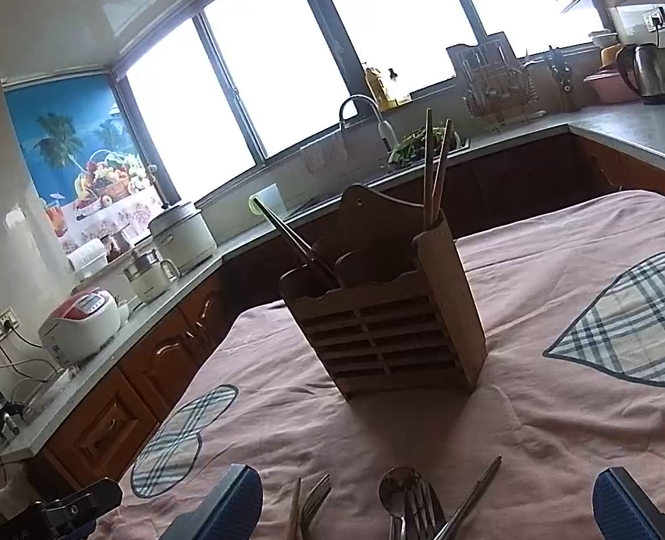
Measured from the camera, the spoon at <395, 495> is 25.0 centimeters away.
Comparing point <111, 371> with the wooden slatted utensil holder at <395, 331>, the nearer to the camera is the wooden slatted utensil holder at <395, 331>.
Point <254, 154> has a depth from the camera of 235.2 centimeters.
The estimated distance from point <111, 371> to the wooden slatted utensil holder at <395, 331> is 110.8 centimeters.
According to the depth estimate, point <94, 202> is 204.6 centimeters from the camera.
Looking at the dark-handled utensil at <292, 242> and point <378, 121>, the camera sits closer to the dark-handled utensil at <292, 242>.
